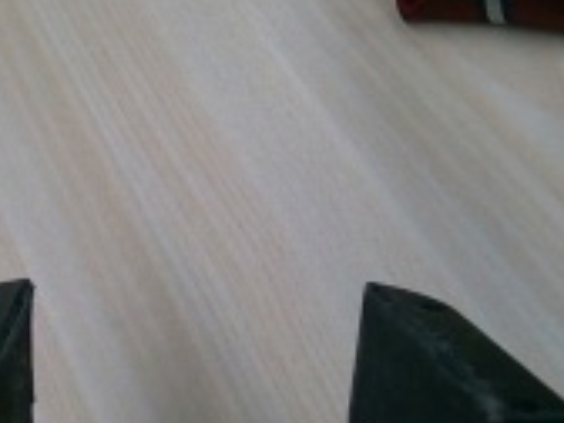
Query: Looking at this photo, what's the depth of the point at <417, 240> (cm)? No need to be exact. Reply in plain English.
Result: Looking through the camera, the point at <417, 240> is about 18 cm away.
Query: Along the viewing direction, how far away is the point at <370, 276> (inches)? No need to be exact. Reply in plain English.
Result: From where the picture was taken, the point at <370, 276> is about 7 in away.
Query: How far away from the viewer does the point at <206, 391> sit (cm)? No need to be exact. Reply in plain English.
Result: From the viewpoint of this photo, the point at <206, 391> is 16 cm away.
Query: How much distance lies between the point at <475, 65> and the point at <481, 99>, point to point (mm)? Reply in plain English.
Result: In the real scene, the point at <475, 65> and the point at <481, 99> are separated by 10 mm, point to point.
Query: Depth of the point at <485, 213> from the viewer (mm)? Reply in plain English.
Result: The distance between the lens and the point at <485, 213> is 182 mm.
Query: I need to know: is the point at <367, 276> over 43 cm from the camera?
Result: No.
